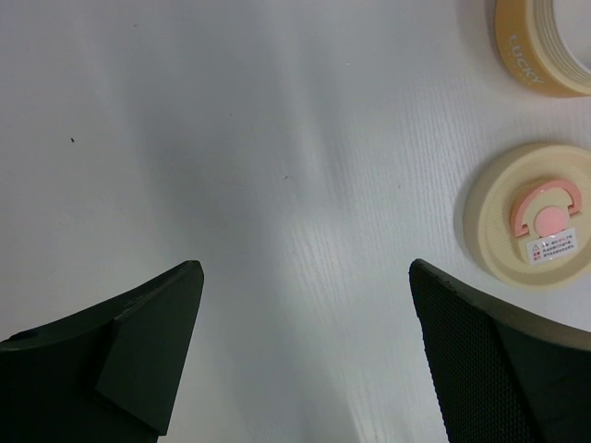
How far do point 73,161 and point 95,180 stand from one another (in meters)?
0.019

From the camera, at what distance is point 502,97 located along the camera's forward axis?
26.4 centimetres

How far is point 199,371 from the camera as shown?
298 mm

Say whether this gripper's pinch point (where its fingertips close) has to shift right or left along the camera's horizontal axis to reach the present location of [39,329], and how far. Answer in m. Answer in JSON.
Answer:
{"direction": "left", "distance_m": 0.058}

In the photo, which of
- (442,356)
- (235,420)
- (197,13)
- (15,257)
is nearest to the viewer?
(442,356)

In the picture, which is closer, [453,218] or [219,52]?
[219,52]

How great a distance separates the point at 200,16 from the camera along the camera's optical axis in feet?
0.774

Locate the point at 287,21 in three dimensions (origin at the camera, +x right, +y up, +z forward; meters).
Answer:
(-0.008, 0.135, 0.241)

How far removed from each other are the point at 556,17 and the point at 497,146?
9.0cm

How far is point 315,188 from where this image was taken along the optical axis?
26.9 centimetres

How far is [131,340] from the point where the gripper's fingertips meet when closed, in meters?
0.074

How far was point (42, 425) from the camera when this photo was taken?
0.066 m

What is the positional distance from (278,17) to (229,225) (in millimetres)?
148

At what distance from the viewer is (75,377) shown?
0.070 m

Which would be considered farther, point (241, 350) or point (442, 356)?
point (241, 350)

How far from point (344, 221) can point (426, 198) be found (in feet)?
0.214

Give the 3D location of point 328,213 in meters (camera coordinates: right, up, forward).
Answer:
(0.021, 0.006, 0.274)

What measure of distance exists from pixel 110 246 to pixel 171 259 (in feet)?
0.149

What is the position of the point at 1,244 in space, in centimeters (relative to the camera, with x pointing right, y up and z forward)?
(-21.9, -1.6, 26.1)

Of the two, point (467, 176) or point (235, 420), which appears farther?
point (235, 420)

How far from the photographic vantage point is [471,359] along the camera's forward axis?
3.64 inches

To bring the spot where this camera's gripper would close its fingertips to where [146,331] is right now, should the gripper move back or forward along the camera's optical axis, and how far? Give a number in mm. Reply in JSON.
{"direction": "back", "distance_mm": 50}

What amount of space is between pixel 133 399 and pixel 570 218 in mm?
311

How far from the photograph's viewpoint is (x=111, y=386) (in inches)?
3.22

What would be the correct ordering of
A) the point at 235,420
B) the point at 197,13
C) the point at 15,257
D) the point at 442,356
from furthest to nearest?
the point at 235,420 → the point at 15,257 → the point at 197,13 → the point at 442,356

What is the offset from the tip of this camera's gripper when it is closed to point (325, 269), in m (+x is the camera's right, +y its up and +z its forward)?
(0.019, -0.019, 0.136)

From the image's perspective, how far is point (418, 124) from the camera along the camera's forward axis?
26.4 centimetres
